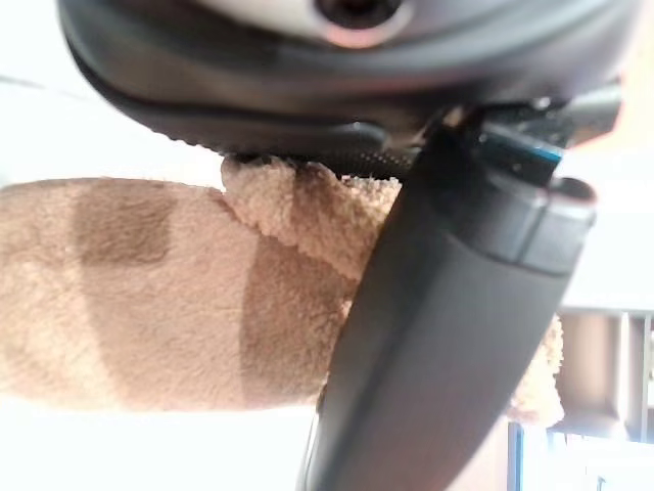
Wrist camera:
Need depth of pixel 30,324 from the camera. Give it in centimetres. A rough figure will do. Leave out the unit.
9
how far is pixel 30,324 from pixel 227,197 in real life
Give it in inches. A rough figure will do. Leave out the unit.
3
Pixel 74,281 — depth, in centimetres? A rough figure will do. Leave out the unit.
9
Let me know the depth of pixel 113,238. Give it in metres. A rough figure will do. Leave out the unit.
0.09
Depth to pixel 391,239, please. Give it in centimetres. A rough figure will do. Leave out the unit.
6
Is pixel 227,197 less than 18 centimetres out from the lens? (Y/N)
Y.
